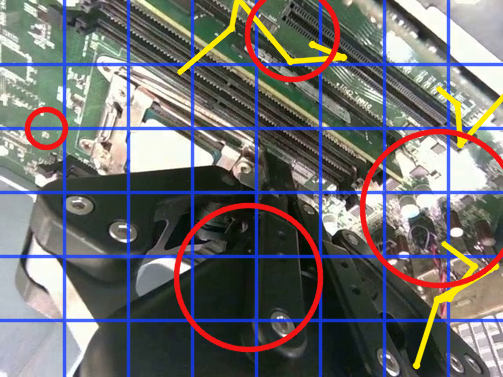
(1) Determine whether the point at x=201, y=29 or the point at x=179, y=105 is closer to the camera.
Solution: the point at x=201, y=29
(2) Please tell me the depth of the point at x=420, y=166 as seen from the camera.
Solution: 14.5 cm
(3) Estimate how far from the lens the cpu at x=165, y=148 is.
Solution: 16.2 cm
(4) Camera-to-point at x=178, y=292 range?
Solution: 6.8 cm
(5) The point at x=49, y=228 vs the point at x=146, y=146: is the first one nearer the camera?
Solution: yes
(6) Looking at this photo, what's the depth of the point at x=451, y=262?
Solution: 15.9 cm
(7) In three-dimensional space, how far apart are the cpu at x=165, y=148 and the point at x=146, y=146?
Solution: 1.1 cm
